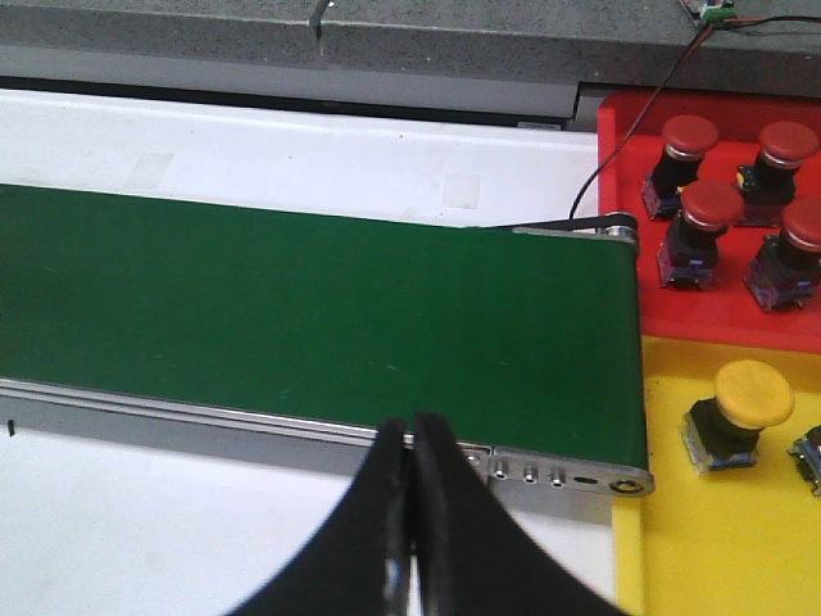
What is the distance that the fingertips are from the yellow tray near [692, 538]? In centimetres, please. No need to be exact. 30 cm
how far do I still have to push forward to be even with the red tray near [616, 194]
In centimetres, please. No need to be exact. 38 cm
Checking alignment with the red tray near [616, 194]: does the arm go left or right? Right
